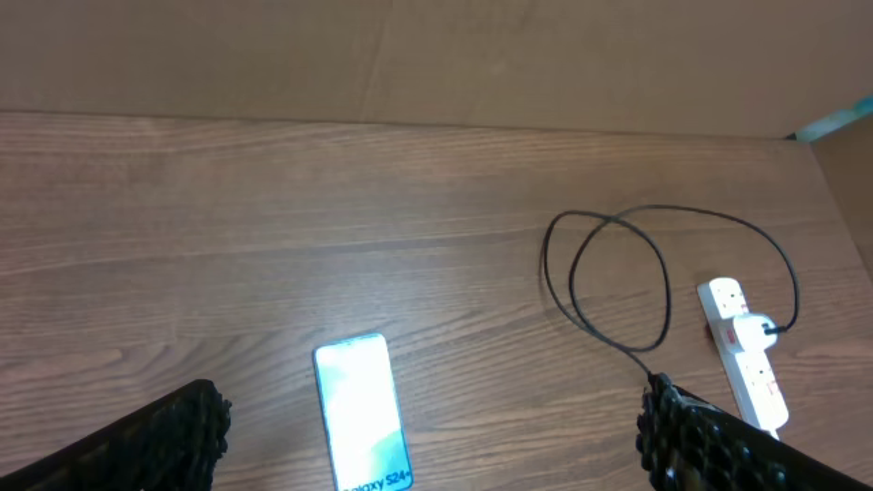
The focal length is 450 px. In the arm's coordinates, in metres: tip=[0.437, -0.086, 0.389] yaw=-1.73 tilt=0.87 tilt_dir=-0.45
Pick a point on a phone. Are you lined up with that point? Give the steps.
Phone: pixel (371, 463)
Going straight down, the gripper lands at: (306, 409)
Error right in the picture ≈ 0.068 m
Error up in the picture ≈ -0.050 m
Picture right, in the arm's axes = (cos(yaw), sin(yaw)) = (cos(-1.73), sin(-1.73)) = (-0.159, -0.987)
Picture up, in the arm's axes = (-sin(yaw), cos(yaw)) = (0.987, -0.159)
Move = error right × picture right + error up × picture up = 0.068 × (-0.159, -0.987) + (-0.050) × (0.987, -0.159) = (-0.060, -0.059) m
Goal = tip + move = (0.437, -0.086) + (-0.060, -0.059) = (0.377, -0.145) m
Length of the move = √((-0.060)² + (-0.059)²) = 0.084 m
Lined up (within 0.02 m)? 0.084 ≥ 0.02, so no
